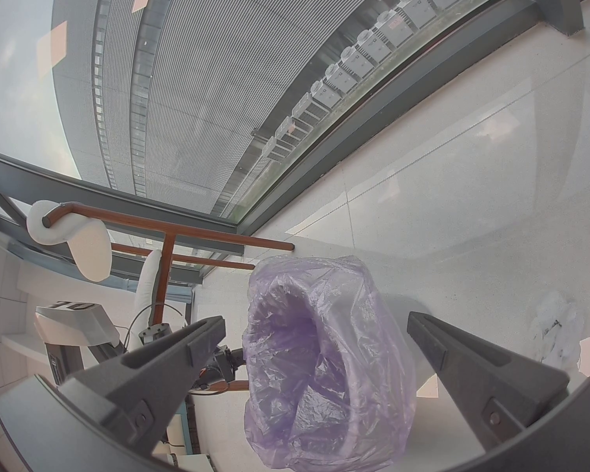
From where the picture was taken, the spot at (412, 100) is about 34.0 cm away.
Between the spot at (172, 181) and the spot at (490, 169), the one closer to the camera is the spot at (490, 169).
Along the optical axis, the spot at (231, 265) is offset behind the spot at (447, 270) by 60.2 cm.
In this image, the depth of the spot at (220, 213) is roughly 100.6 cm.
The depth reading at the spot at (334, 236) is 52.1 cm.
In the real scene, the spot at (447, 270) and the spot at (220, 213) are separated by 97.7 cm, point to point.
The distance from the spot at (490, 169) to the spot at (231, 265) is 89.9 cm.
